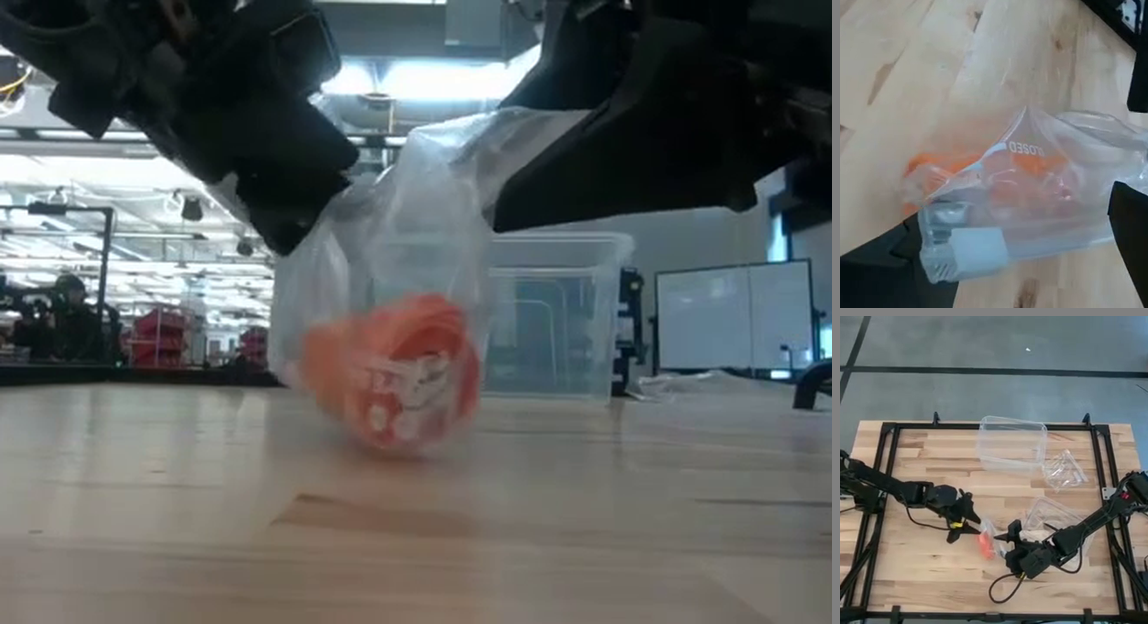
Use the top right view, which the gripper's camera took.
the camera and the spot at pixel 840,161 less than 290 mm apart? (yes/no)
Yes
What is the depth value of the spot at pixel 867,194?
171 mm
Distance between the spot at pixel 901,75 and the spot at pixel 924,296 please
179 mm
